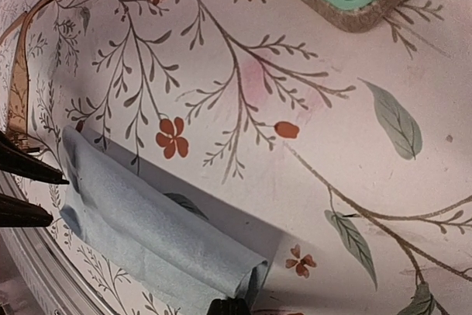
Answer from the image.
Q1. How far left/right must the TCP travel to sit in line with the cloth at (183, 260)?
A1. left 1.5 centimeters

Q2. Robot, how far up or down in your own frame do you need to shift to line up with the cloth at (183, 260)?
A2. up 2.5 centimeters

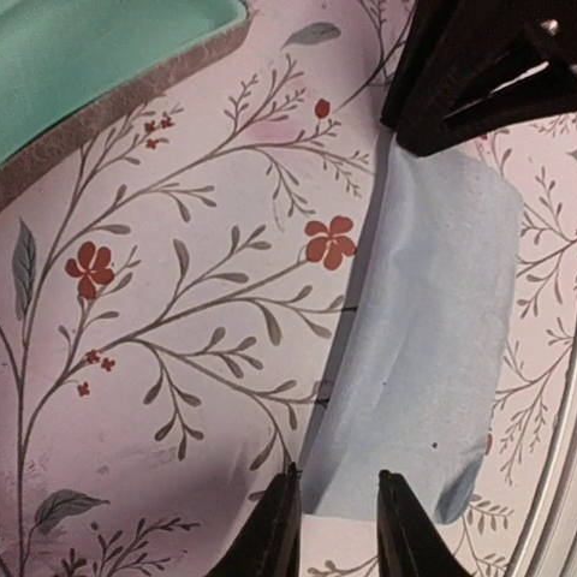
Q3. How far left/right must the TCP travel to sit in line with the cloth at (409, 408)?
A3. right 2.3 centimeters

